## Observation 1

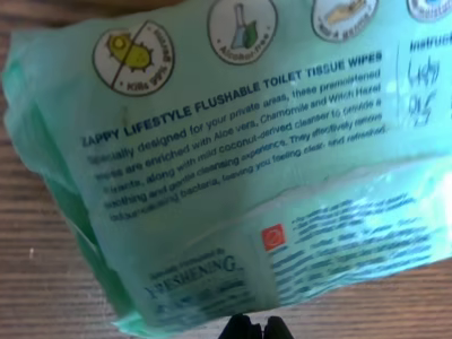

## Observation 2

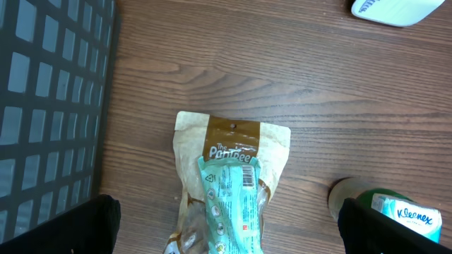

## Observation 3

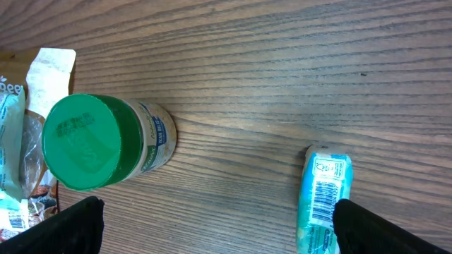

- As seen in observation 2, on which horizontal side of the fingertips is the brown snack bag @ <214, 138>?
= left
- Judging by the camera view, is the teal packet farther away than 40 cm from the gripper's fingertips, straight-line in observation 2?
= No.
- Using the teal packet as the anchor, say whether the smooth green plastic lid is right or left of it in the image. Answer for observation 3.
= left
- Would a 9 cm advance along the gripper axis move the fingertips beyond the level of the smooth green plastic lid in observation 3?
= Yes.
